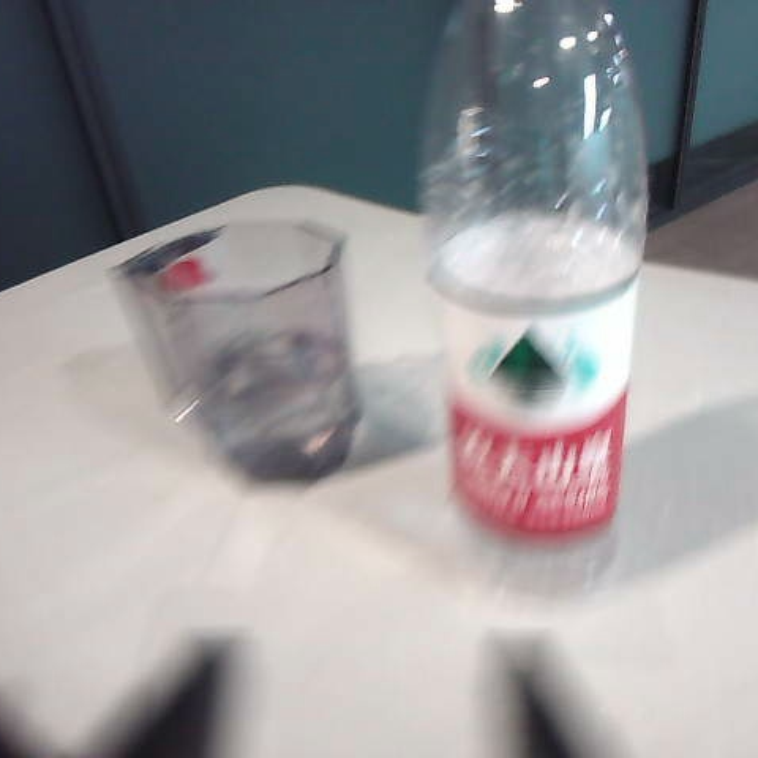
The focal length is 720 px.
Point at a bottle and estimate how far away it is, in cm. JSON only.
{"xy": [534, 193], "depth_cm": 17.9}
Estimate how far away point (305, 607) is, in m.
0.274
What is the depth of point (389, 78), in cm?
177.4
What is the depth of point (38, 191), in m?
1.276
